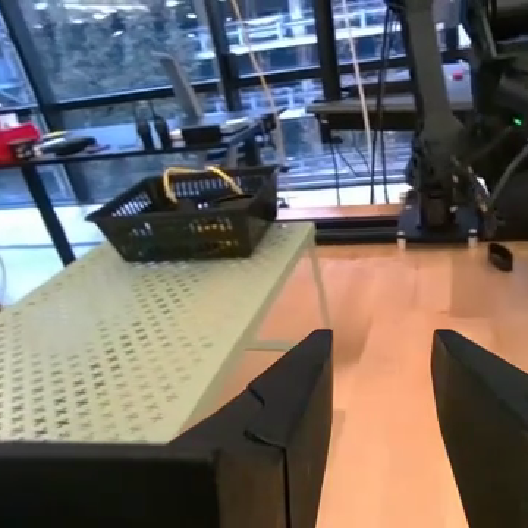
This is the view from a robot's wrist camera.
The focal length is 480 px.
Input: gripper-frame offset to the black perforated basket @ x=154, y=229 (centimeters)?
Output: Left 17.0 centimeters / down 5.3 centimeters / forward 30.2 centimeters
